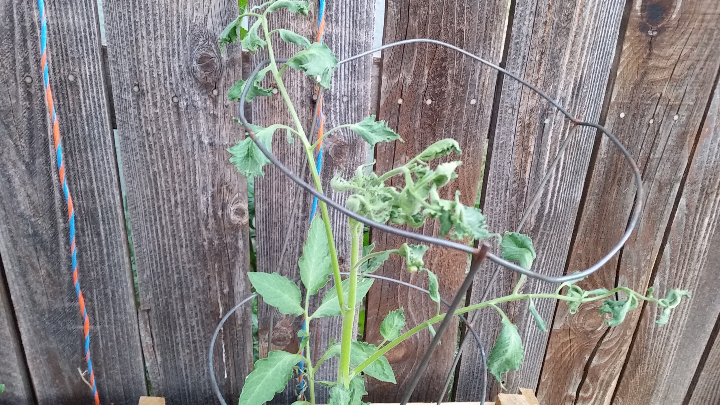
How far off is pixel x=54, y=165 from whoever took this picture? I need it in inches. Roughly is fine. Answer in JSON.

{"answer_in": 28}

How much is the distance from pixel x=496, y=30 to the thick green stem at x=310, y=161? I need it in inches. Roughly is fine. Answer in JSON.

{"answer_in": 14}

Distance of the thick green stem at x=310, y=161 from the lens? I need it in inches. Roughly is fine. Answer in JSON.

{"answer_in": 19}

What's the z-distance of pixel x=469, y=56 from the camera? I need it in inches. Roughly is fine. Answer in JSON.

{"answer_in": 28}

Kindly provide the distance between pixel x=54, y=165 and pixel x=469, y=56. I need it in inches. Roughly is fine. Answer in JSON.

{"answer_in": 22}

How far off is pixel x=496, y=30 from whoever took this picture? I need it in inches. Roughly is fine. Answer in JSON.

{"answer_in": 28}

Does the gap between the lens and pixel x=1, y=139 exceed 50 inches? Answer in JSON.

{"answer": false}

